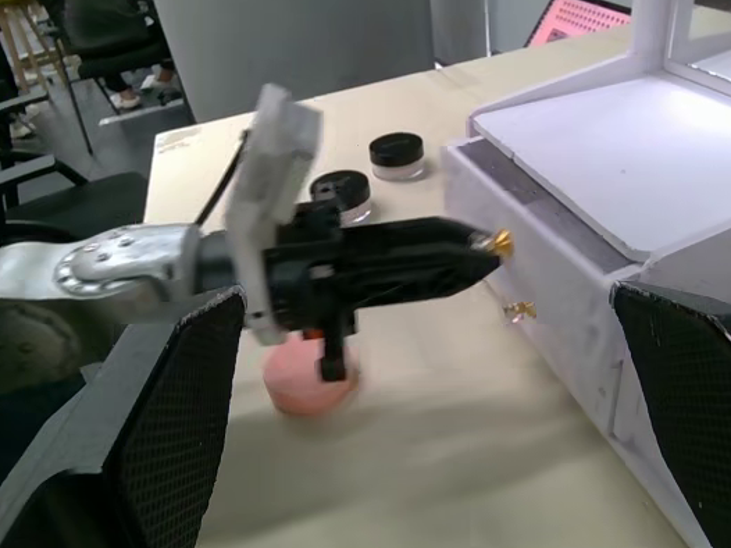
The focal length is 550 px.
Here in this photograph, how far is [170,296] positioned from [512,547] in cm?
18.5

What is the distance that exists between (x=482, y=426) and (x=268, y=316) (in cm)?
12.6

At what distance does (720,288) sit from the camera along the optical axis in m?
0.213

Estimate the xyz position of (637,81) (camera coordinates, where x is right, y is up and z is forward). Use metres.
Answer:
(0.165, 0.117, 0.319)

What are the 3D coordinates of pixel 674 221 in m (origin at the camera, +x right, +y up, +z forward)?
(0.118, 0.020, 0.202)

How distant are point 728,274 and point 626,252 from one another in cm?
4.8

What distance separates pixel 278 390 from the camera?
1.021ft

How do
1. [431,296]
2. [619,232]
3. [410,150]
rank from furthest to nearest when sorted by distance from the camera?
[410,150] > [431,296] > [619,232]

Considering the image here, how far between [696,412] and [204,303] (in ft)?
0.244

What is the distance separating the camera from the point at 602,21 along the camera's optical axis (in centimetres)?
97.5

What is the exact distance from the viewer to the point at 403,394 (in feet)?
1.023

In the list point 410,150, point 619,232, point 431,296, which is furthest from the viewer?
point 410,150

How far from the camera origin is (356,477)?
10.85 inches

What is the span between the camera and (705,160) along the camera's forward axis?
234mm

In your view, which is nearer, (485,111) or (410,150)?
(485,111)

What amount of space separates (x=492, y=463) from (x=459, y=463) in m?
0.016

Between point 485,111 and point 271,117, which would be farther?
point 485,111

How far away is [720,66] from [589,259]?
192 mm

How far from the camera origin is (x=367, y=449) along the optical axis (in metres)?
0.287

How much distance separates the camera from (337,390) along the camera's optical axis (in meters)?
0.310

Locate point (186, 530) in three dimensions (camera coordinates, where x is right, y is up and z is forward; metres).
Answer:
(-0.024, -0.034, 0.074)

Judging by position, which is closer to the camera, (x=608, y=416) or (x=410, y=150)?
(x=608, y=416)

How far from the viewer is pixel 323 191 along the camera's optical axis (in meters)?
0.466
